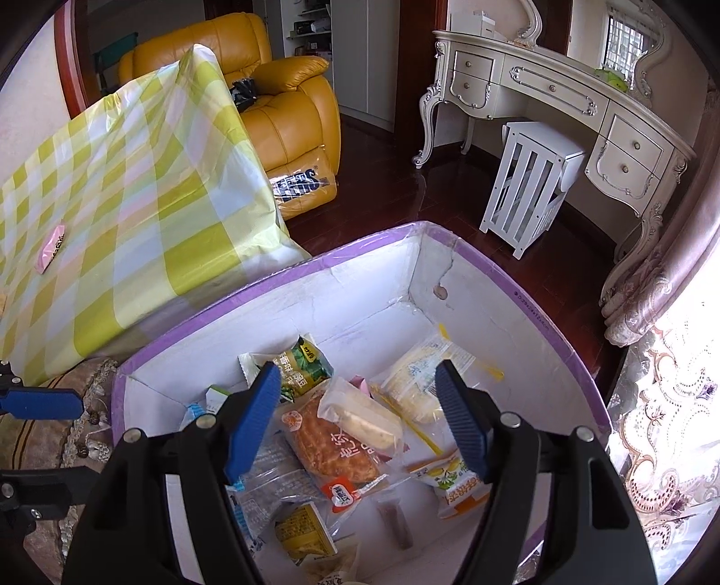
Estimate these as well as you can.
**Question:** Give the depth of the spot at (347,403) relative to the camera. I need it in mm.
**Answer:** approximately 189 millimetres

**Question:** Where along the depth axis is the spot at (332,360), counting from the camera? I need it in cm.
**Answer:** approximately 27.8 centimetres

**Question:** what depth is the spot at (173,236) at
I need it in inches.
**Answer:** approximately 7.6 inches

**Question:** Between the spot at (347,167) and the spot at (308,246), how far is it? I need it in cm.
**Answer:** approximately 64.9 centimetres

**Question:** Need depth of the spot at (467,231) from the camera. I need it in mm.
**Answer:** approximately 1096 millimetres

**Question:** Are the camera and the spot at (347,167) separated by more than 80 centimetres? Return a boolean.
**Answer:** true

